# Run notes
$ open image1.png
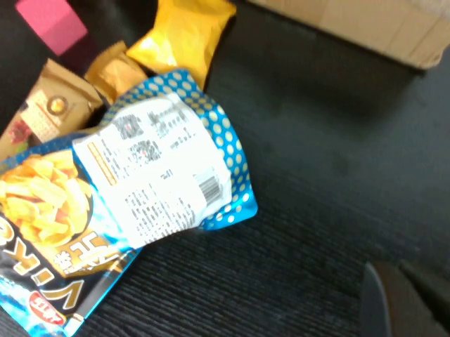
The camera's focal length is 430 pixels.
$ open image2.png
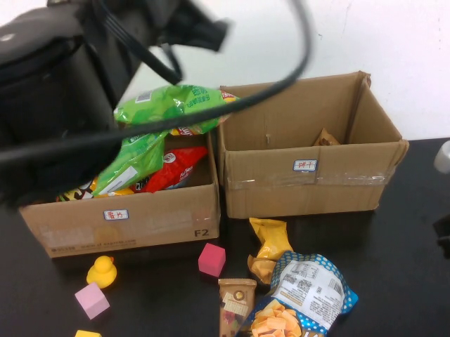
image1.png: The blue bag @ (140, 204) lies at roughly 31 cm from the camera.
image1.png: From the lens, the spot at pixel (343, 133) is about 37 cm away.
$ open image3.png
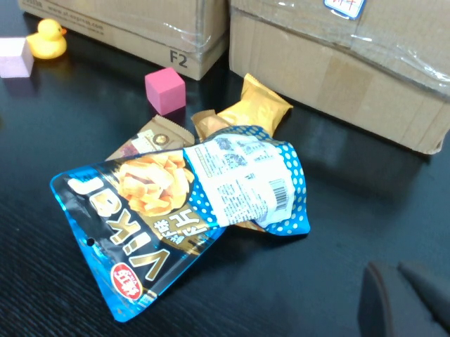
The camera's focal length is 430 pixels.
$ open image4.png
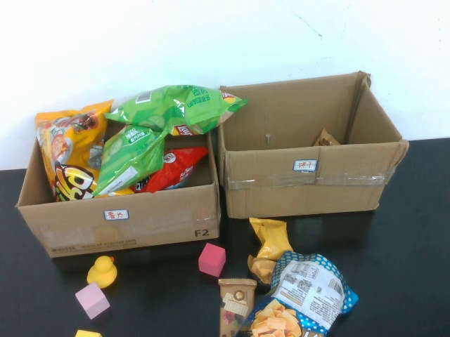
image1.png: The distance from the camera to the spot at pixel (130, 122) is 32 cm.
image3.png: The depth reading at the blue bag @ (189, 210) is 39 cm.
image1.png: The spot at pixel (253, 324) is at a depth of 35 cm.
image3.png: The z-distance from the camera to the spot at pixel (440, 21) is 39 cm.
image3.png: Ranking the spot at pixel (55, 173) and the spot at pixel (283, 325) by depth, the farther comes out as the spot at pixel (55, 173).
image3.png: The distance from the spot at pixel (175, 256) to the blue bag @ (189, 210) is 5 cm.
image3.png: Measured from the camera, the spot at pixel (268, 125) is 51 cm away.
